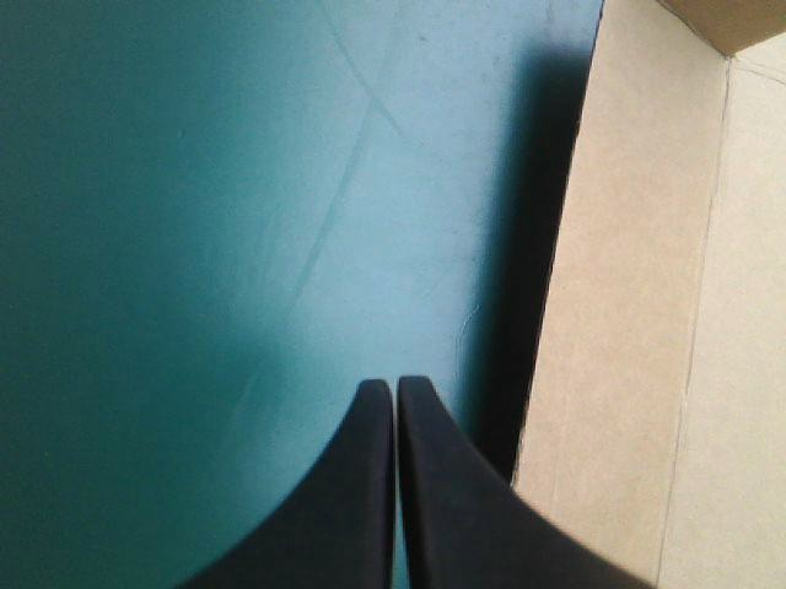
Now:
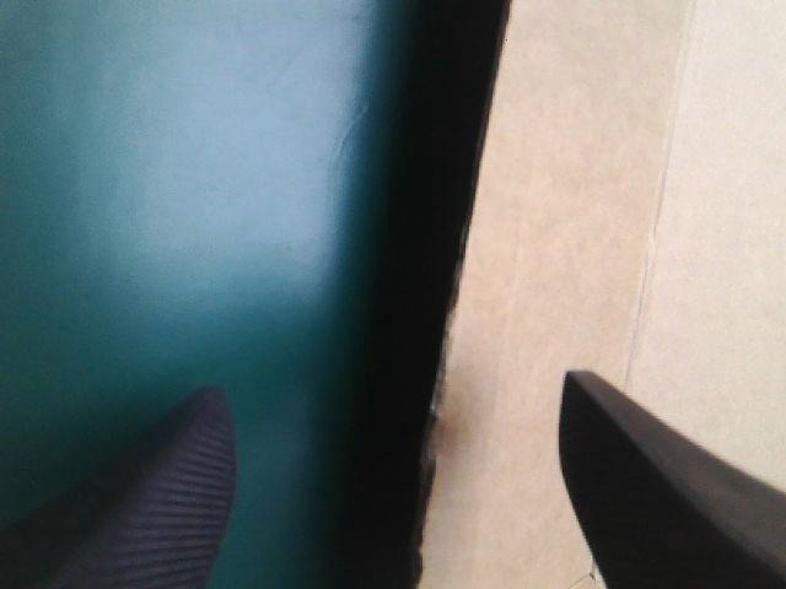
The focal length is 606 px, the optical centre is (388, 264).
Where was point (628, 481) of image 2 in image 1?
on the gripper
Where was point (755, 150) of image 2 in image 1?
[779, 335]
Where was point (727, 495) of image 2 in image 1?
on the gripper
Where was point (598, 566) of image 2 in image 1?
on the gripper
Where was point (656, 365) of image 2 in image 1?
[699, 494]
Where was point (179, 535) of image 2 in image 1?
on the gripper
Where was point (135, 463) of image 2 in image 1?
on the gripper
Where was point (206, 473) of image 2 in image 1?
on the gripper
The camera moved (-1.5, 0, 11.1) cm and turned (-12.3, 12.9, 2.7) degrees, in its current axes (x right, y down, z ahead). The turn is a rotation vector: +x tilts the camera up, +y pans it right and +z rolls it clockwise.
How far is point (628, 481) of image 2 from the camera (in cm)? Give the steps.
Match in image 1: it moves with the camera, so can't triangulate
Depth: about 9.0 cm
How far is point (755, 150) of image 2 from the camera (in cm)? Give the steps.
Match in image 1: (779, 335)
Lens distortion: small
Corrected for the turn = (779, 335) rotated by (12.3, -12.9, -2.7) degrees = (607, 190)
Disparity in x = 607 - 755 = -148 px
Pixels from centre = 607 - 388 = 219 px
Depth = (focal length * move right - pixels from centre * move ahead) / disparity = (606 * (-1.5) - 219 * 11.1) / (-148) = (-909 - 2430.9) / (-148) = -3339.9 / (-148) = 22.6 cm
